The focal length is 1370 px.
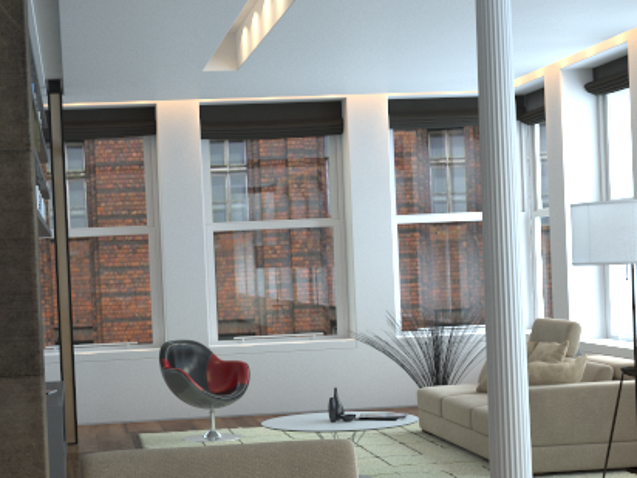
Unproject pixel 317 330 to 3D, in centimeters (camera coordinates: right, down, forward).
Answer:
(-1, 90, 1348)

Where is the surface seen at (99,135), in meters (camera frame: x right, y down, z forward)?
(-2.09, -0.99, 13.05)

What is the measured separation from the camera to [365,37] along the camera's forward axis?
972cm

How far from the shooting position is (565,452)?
347 inches

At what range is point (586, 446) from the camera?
29.1ft

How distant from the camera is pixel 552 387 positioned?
29.0ft

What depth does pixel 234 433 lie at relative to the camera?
37.7 ft

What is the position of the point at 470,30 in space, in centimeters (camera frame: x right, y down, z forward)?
(104, -144, 964)

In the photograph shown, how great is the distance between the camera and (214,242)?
1332cm

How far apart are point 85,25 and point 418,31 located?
236 cm

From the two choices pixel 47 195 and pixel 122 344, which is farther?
pixel 122 344

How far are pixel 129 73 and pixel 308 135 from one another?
9.66ft

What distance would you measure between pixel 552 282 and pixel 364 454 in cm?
309

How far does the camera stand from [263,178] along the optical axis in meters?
13.5

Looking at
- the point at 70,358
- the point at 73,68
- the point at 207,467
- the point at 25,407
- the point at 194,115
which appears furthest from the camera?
the point at 194,115

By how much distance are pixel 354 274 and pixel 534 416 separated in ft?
15.1

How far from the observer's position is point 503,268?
6.11 meters

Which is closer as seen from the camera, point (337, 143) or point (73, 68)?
point (73, 68)

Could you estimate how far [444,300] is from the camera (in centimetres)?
1370

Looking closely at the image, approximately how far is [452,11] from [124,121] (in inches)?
198

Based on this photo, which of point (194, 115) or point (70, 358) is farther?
point (194, 115)

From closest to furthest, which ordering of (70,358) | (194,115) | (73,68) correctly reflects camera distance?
(73,68), (70,358), (194,115)

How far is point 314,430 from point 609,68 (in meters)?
4.80
